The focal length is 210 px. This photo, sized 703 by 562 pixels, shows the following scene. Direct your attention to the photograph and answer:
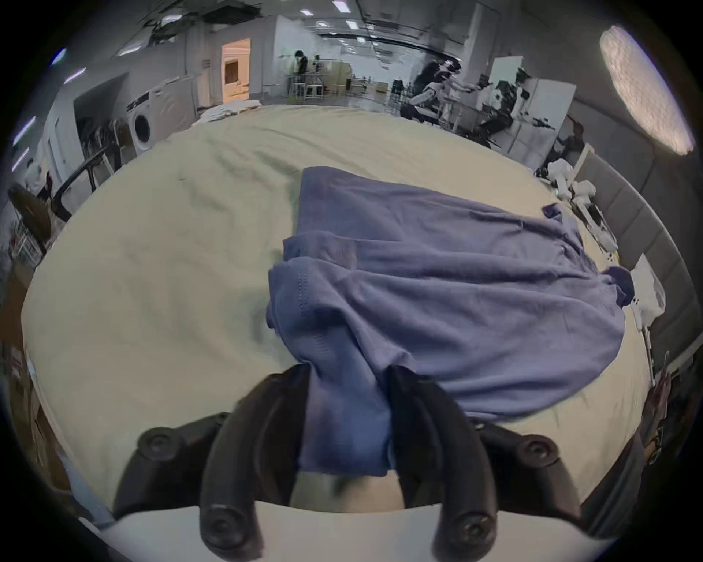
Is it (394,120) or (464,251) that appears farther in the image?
(394,120)

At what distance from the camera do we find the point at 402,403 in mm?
95

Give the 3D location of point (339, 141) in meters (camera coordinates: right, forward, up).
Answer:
(-0.023, 0.324, 0.257)

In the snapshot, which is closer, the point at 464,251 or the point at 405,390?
the point at 405,390

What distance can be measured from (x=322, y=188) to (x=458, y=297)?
0.164 meters

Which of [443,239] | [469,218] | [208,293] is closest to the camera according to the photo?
[208,293]

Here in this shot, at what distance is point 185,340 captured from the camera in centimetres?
10.2

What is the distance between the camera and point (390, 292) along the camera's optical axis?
0.156 meters

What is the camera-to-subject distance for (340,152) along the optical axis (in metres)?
0.287

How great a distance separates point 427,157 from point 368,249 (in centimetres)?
30.3

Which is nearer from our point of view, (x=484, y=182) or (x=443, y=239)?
(x=443, y=239)

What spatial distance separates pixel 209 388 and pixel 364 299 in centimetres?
11.7

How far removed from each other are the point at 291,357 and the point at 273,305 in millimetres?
37

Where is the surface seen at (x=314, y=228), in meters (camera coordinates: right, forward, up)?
(-0.033, 0.175, 0.046)

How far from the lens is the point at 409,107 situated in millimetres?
2625

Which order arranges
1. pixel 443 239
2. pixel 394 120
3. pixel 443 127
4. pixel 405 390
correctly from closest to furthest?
pixel 405 390 → pixel 443 239 → pixel 394 120 → pixel 443 127

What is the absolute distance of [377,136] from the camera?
37.9cm

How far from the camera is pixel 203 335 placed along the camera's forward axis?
0.349 ft

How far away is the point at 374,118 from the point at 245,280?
2.270 feet

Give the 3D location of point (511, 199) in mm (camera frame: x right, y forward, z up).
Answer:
(317, 312, 163)

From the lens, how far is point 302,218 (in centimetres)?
17.4

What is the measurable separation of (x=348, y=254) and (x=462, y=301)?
104mm

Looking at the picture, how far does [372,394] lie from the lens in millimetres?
112
